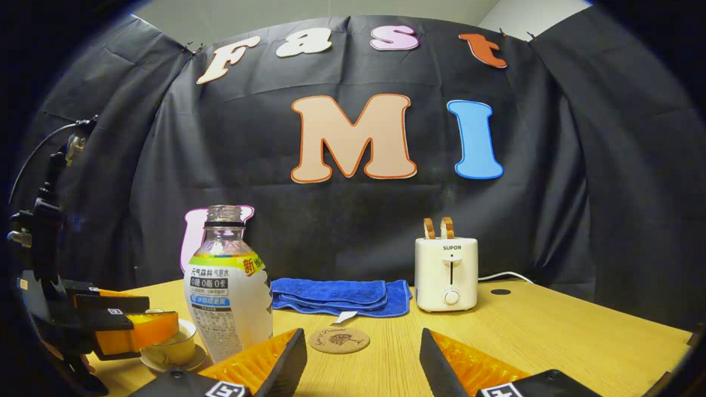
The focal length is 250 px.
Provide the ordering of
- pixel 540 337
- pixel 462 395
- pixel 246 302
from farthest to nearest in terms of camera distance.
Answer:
pixel 540 337
pixel 246 302
pixel 462 395

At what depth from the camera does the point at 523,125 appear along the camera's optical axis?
0.65 m

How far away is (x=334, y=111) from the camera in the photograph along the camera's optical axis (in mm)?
735

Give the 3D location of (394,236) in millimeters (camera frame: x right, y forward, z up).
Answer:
(120, 680, -124)

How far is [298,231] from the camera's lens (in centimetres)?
72.0

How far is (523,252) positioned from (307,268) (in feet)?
2.28

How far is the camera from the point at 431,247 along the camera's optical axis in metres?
0.44

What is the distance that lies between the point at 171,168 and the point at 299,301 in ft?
2.40

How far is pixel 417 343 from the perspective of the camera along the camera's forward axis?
11.46 inches

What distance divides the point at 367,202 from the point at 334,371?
52.8cm

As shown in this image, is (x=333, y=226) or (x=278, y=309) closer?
(x=278, y=309)

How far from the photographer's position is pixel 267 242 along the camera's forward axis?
2.380 ft

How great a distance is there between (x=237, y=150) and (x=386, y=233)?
0.59 metres

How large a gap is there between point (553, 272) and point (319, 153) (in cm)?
89.0

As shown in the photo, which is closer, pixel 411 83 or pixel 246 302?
pixel 246 302

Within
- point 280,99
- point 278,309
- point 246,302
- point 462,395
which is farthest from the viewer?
point 280,99

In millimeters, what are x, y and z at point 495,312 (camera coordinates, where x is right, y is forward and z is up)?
(289, 372, -255)

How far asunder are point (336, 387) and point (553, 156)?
3.004 feet

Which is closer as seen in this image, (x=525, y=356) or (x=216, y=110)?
(x=525, y=356)

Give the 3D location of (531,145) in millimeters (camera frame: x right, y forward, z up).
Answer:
(585, 624, 227)

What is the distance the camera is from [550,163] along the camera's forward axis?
601mm

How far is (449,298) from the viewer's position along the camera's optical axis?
0.40 m

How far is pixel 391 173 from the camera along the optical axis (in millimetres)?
693
